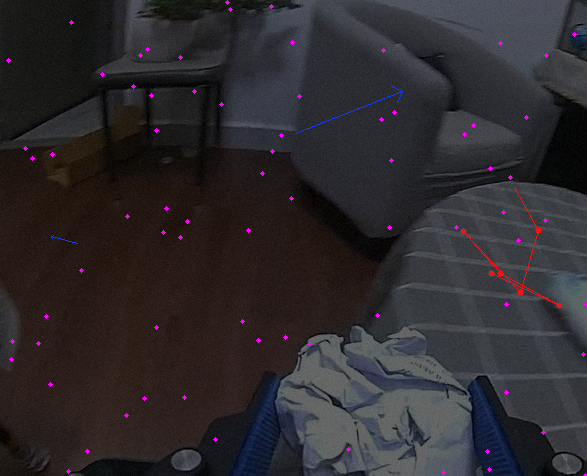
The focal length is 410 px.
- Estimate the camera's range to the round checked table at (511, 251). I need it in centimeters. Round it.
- ~27 cm.
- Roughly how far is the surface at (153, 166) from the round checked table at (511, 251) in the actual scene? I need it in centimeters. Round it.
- ~148 cm.
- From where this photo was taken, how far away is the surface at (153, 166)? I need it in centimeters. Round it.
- ~153 cm.
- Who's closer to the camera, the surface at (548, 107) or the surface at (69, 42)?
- The surface at (548, 107).
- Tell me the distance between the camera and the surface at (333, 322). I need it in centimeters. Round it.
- ~91 cm.
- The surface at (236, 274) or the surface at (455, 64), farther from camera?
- The surface at (455, 64).
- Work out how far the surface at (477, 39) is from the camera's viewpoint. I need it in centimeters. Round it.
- ~139 cm.
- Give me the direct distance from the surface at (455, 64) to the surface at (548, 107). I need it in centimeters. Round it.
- ~36 cm.
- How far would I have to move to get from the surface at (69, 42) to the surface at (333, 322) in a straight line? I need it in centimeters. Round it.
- ~226 cm.
